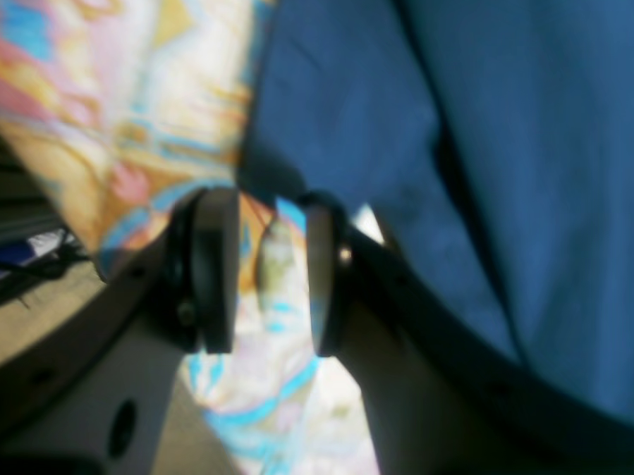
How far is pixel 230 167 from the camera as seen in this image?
0.128 m

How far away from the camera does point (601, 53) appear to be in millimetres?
160

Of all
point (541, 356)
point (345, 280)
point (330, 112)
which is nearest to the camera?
point (345, 280)

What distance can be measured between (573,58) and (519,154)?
0.134 ft

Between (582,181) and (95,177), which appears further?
(582,181)

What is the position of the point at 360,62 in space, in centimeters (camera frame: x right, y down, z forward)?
(1.4, -5.9, 13.3)

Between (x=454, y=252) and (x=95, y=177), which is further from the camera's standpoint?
(x=454, y=252)

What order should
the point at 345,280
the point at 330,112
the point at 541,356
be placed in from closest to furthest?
the point at 345,280, the point at 330,112, the point at 541,356

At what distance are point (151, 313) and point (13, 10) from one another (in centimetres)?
10.3

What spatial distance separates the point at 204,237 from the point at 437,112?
0.100 meters

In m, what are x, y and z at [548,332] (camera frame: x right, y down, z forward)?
(0.094, 0.039, 0.172)

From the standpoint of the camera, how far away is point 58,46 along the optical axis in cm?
10.7

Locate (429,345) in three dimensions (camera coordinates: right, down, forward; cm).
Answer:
(1.8, 1.8, 6.7)

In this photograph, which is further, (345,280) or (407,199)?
(407,199)

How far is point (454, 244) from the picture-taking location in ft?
0.504

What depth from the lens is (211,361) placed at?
0.137 m

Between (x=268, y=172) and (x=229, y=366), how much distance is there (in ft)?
0.236

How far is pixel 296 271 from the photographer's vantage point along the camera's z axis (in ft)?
0.466

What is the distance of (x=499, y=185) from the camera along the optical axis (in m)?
0.153

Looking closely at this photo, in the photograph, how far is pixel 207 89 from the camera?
123 mm

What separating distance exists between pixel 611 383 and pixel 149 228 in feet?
0.678

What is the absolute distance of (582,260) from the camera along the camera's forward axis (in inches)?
6.80
